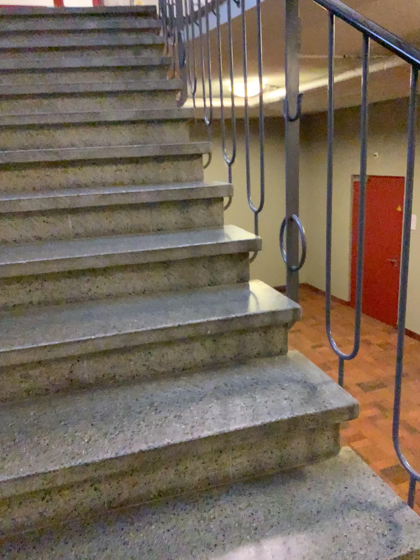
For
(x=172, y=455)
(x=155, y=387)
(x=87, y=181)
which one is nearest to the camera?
(x=172, y=455)

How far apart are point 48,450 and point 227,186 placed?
125cm

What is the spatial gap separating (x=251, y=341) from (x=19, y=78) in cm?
214

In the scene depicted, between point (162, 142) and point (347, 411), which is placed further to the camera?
point (162, 142)

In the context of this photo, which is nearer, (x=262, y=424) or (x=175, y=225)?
(x=262, y=424)

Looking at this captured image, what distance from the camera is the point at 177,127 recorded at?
7.67 feet

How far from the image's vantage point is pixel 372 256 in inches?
44.6

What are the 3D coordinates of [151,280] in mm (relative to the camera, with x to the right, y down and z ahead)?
(-201, 21, 1612)

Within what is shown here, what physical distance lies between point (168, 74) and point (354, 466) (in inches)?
95.5

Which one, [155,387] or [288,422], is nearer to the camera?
[288,422]

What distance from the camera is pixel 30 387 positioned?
1.28 metres

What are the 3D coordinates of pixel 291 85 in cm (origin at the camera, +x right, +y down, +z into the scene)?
(25, -57, 140)

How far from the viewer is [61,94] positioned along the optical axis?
2.53m

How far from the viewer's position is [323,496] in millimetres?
1101

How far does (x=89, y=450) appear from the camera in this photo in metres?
1.04

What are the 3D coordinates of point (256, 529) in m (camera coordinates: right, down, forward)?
(0.10, 0.55, 1.01)

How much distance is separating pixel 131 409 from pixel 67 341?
0.84ft

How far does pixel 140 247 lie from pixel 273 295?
0.50 m

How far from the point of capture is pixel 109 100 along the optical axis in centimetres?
251

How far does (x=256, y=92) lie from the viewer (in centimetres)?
165

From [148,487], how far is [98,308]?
0.61 meters

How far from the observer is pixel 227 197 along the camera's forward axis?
6.32 feet

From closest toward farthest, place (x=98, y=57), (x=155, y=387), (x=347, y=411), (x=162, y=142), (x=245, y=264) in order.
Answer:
(x=347, y=411)
(x=155, y=387)
(x=245, y=264)
(x=162, y=142)
(x=98, y=57)
